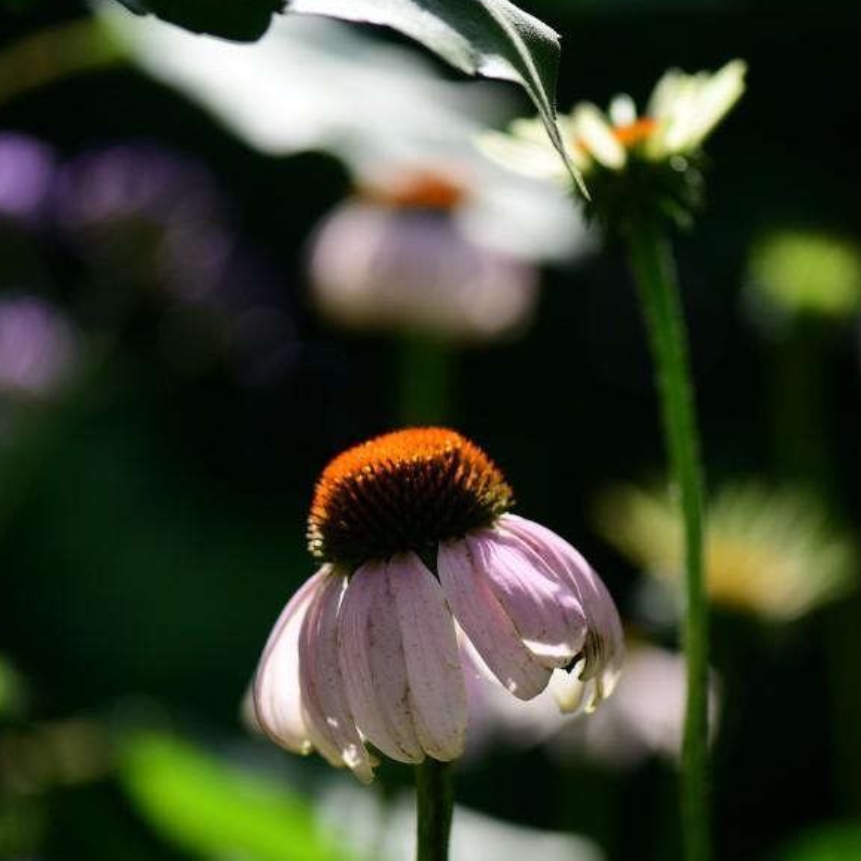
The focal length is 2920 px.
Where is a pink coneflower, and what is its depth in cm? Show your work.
Pixel: (420, 601)
Opposite edges: (259, 717), (545, 527)
Size in pixels = √((545 − 259)² + (717 − 527)²) = 343 px
True size ≈ 6.3 cm
Distance from the camera = focal length × true size ÷ size in pixels = 2920 × 6.3 ÷ 343 = 53.6 cm
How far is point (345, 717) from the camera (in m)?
0.527
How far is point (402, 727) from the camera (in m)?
0.523
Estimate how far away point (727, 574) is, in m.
0.810
